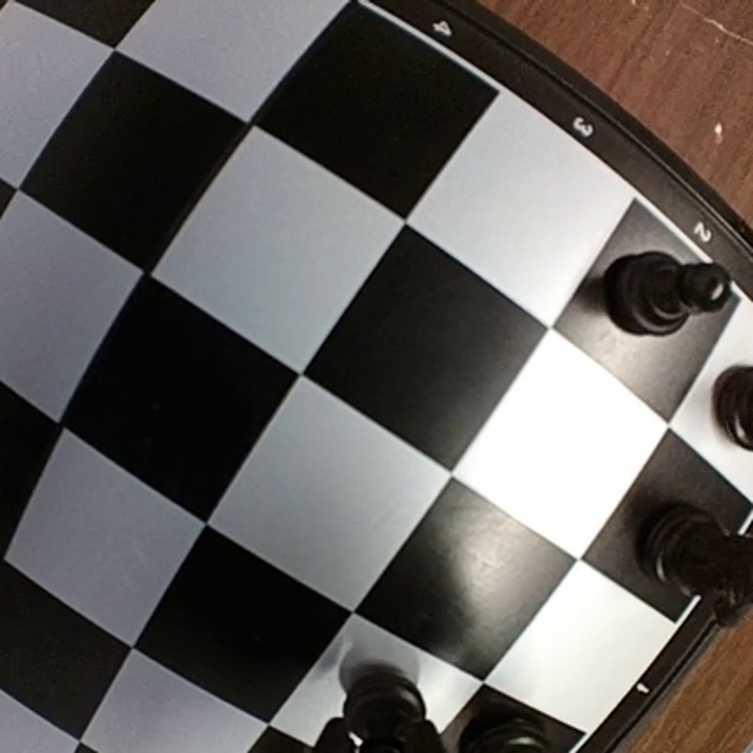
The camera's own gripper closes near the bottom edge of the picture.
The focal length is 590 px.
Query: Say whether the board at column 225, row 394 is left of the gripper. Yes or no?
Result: yes
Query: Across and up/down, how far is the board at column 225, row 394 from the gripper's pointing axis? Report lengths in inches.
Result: left by 1, up by 2
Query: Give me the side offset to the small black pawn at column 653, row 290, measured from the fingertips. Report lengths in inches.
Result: right by 2
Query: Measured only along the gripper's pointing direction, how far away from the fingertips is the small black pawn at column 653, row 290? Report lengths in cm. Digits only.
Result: 3
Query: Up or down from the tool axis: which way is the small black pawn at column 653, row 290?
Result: up
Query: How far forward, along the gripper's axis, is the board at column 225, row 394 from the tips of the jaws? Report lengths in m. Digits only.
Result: 0.03
